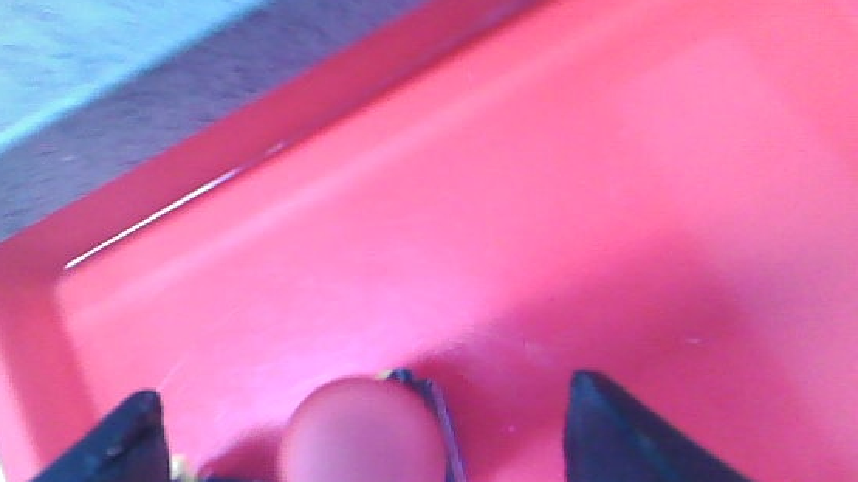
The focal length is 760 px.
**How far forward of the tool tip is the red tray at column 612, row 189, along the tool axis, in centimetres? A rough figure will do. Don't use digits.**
Fourteen centimetres

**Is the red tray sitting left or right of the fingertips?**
Right

